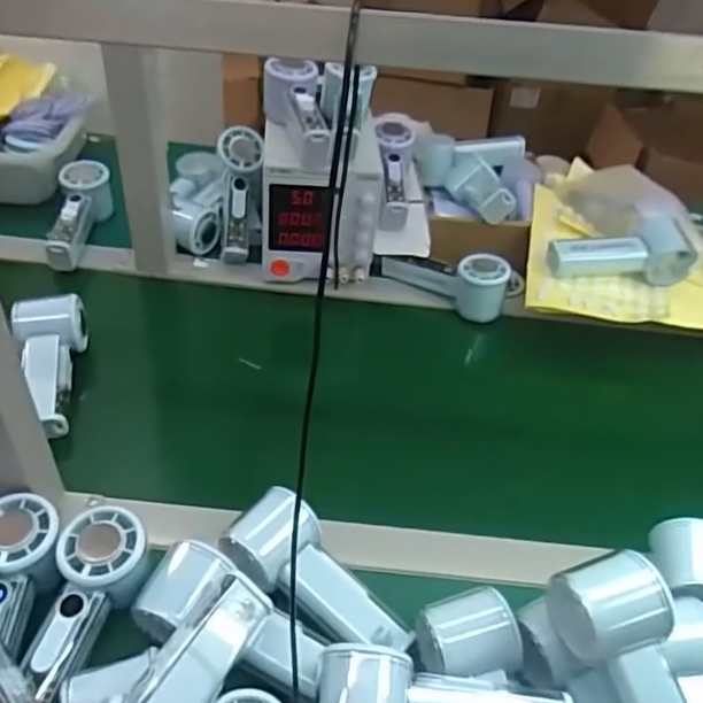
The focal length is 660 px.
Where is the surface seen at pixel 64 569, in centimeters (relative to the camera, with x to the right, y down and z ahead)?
(-19.3, 14.7, 44.3)

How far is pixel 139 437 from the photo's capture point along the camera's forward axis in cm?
95.5

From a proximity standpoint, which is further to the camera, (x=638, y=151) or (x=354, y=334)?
(x=638, y=151)

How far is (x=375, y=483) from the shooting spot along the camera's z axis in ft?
3.120

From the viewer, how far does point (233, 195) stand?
798 mm

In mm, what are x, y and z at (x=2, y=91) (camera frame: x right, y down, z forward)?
(-455, -340, 859)

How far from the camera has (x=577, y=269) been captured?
73.1 cm

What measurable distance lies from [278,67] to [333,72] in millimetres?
64

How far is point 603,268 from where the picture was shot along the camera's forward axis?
28.87 inches

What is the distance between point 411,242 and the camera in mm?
792

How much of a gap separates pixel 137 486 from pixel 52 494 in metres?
0.461

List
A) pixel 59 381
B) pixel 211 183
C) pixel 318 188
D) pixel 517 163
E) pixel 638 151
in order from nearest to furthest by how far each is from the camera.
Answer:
pixel 59 381 < pixel 318 188 < pixel 211 183 < pixel 517 163 < pixel 638 151

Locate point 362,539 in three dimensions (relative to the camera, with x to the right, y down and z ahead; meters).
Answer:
(0.008, 0.144, 0.506)

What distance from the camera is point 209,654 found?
390mm

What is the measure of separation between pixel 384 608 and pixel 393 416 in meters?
0.449

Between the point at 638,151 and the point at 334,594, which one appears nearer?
the point at 334,594

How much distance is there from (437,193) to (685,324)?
1.164 feet

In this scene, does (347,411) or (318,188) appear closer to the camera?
(318,188)

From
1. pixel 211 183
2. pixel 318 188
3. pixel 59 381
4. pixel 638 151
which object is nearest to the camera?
pixel 59 381

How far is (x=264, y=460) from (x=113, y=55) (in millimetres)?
544

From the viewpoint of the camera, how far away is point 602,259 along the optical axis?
0.726 m

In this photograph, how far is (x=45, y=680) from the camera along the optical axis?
400mm

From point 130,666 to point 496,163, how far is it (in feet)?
2.538
